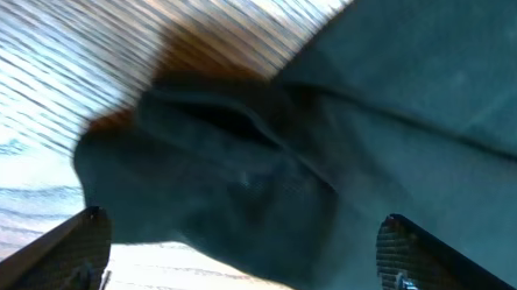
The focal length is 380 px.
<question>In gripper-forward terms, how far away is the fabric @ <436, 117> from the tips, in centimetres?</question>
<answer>4.2 centimetres.</answer>
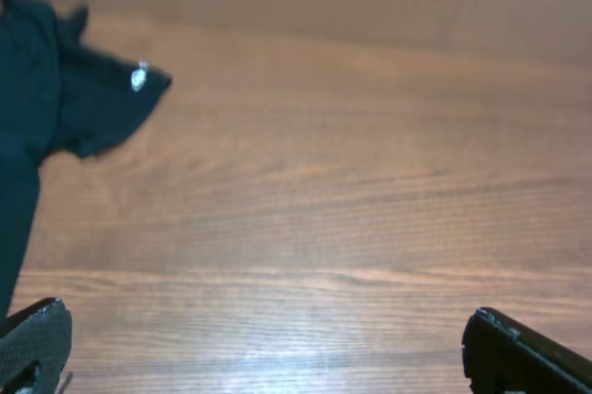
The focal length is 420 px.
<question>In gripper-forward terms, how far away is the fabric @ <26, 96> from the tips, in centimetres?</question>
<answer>31.6 centimetres.</answer>
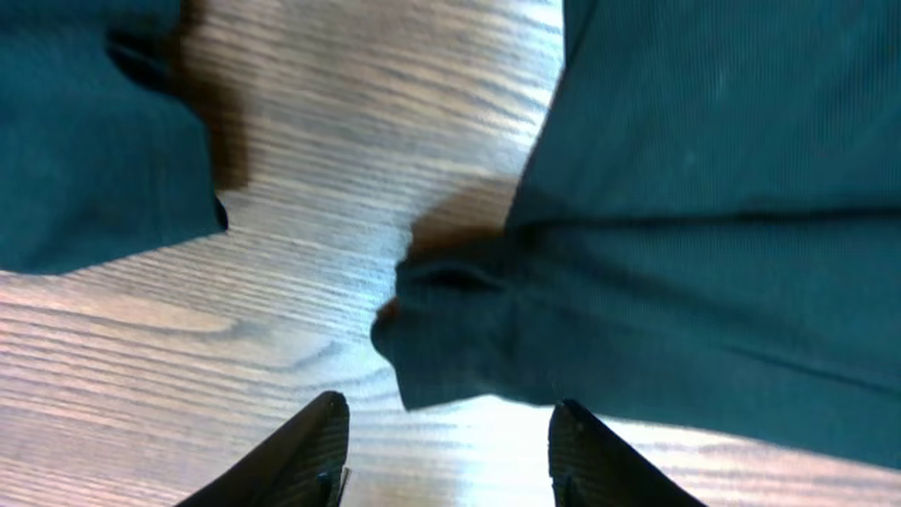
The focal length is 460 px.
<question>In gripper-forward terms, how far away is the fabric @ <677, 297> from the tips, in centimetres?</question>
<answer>5.7 centimetres.</answer>
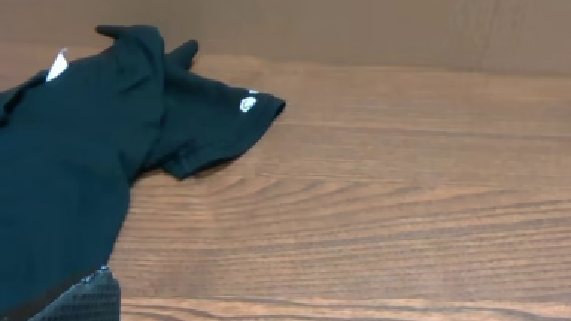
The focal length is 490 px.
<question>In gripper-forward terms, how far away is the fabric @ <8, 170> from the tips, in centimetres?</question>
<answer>20.0 centimetres.</answer>
